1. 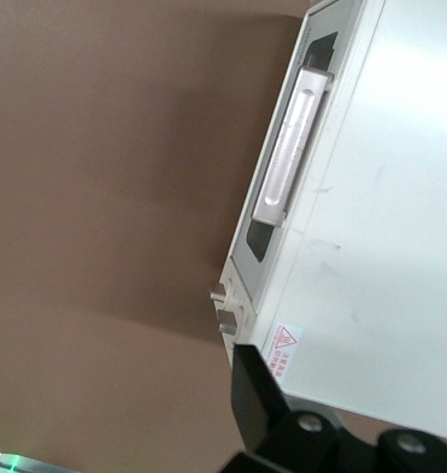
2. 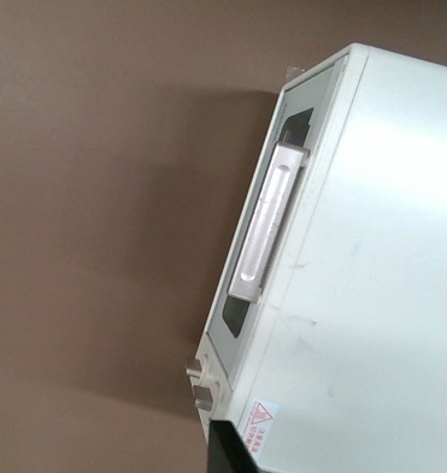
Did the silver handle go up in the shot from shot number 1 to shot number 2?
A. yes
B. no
B.

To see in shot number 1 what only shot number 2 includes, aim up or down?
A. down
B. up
B.

